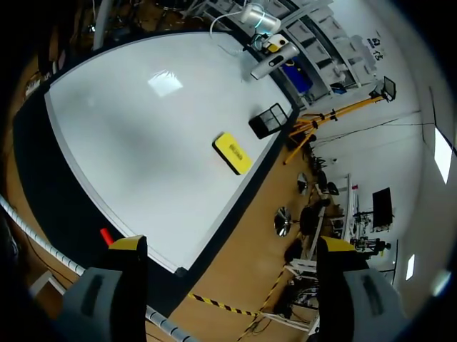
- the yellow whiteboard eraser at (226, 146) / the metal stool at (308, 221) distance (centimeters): 149
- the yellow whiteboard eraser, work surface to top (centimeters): 3
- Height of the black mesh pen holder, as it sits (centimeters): 9
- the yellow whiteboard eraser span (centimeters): 11
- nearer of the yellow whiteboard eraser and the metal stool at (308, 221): yellow whiteboard eraser
